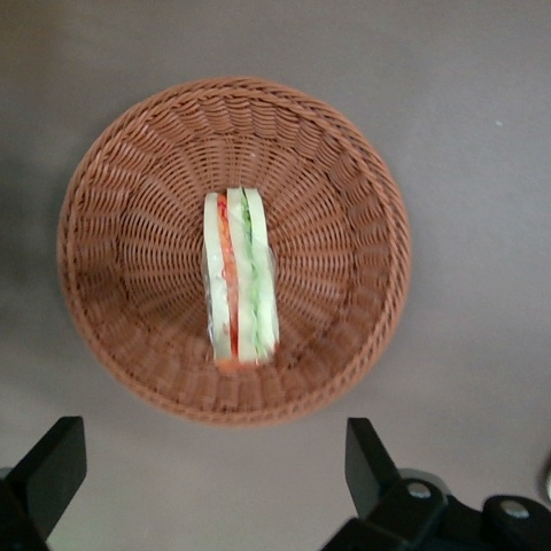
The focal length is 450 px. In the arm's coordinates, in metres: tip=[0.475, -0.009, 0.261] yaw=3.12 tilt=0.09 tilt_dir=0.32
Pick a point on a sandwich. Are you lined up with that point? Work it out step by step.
Sandwich: at (239, 279)
Spot straight below the gripper: (252, 310)
Offset right in the image ~ -0.010 m
Offset up in the image ~ 0.020 m
Image right, in the arm's axes = (cos(yaw), sin(yaw)) = (cos(3.12), sin(3.12)) = (-1.000, 0.022)
Image up, in the arm's axes = (-sin(yaw), cos(yaw)) = (-0.022, -1.000)
Move = offset right * image right + offset up * image up = -0.010 * (-1.000, 0.022) + 0.020 * (-0.022, -1.000) = (0.010, -0.020) m
Target = tip + move = (0.475, -0.009) + (0.010, -0.020) = (0.485, -0.029) m
Length of the move = sqrt(0.010**2 + (-0.020)**2) = 0.022 m
Lined up (within 0.02 m)? 0.022 >= 0.02, so no
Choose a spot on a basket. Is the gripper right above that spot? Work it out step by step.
Basket: at (130, 253)
Spot straight below the gripper: (252, 310)
Offset right in the image ~ -0.122 m
Offset up in the image ~ 0.029 m
Image right, in the arm's axes = (cos(yaw), sin(yaw)) = (cos(3.12), sin(3.12)) = (-1.000, 0.022)
Image up, in the arm's axes = (-sin(yaw), cos(yaw)) = (-0.022, -1.000)
Move = offset right * image right + offset up * image up = -0.122 * (-1.000, 0.022) + 0.029 * (-0.022, -1.000) = (0.121, -0.032) m
Target = tip + move = (0.475, -0.009) + (0.121, -0.032) = (0.596, -0.041) m
Length of the move = sqrt(0.121**2 + (-0.032)**2) = 0.125 m
Lined up (within 0.02 m)? 0.125 >= 0.02, so no
